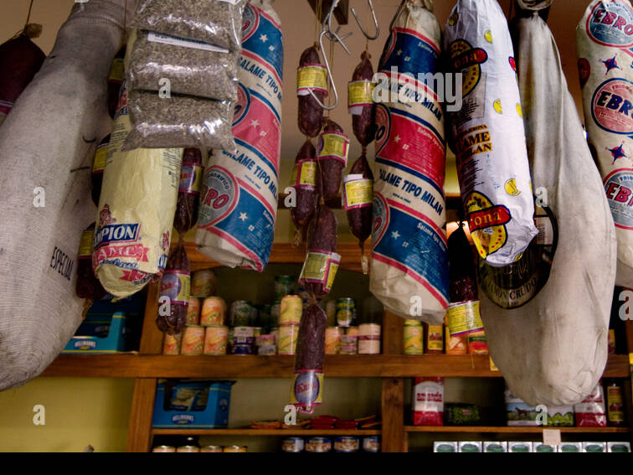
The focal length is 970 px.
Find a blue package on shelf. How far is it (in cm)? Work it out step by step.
Pixel: (192, 404)
Endpoints: (152, 407), (230, 400)
Size in pixels = sqrt((230 - 152)**2 + (407 - 400)**2) = 78 px
Real size ~ 24.7 cm
Depth = focal length * real size / size in pixels = 970 * 24.7 / 78 = 307.2 cm
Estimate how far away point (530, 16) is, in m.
1.688
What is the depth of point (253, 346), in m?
3.125
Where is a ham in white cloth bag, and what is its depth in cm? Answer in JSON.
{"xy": [568, 240], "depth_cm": 146.6}
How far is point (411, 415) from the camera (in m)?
3.102
